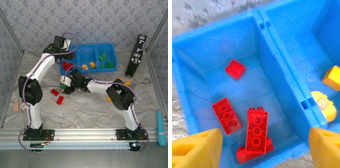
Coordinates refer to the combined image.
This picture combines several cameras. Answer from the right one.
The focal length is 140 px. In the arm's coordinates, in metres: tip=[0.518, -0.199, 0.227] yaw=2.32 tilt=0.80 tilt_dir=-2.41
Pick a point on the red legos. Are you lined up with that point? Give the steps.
Red legos: at (257, 130)
Spot straight below the gripper: (263, 135)
Gap right in the image ≈ -0.009 m
Gap up in the image ≈ 0.007 m
Image right, in the arm's axes = (cos(yaw), sin(yaw)) = (cos(2.32), sin(2.32)) = (-0.681, 0.732)
Image up, in the arm's axes = (-sin(yaw), cos(yaw)) = (-0.732, -0.681)
Move = gap right × image right + gap up × image up = -0.009 × (-0.681, 0.732) + 0.007 × (-0.732, -0.681) = (0.001, -0.011) m
Target = tip + move = (0.518, -0.199) + (0.001, -0.011) = (0.519, -0.210) m
Distance to move = √(0.001² + (-0.011)²) = 0.011 m
Lined up (within 0.02 m)? 0.011 < 0.02, so yes
